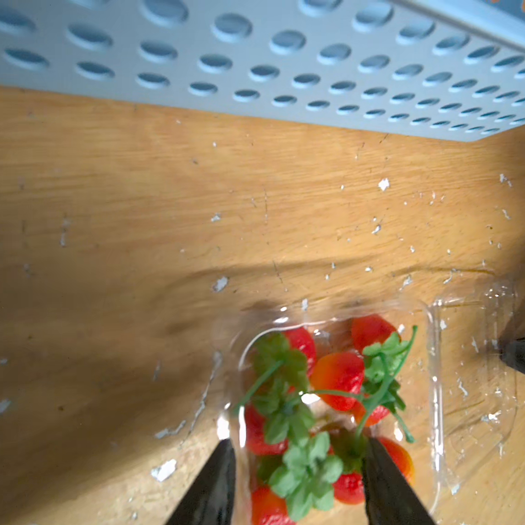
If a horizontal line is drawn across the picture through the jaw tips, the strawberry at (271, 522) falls below it.
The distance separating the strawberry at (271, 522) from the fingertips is 4.5 centimeters.
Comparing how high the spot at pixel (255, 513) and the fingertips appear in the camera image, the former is lower.
